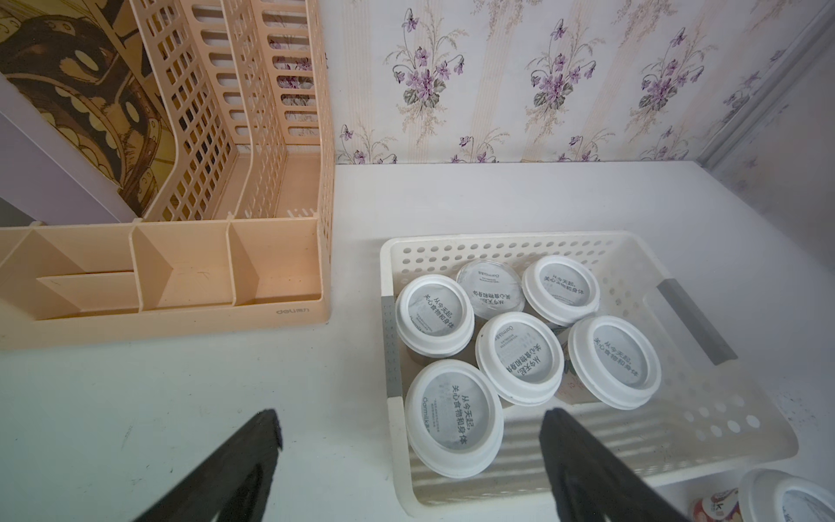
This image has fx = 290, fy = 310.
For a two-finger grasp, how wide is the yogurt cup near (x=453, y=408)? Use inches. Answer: 2.7 inches
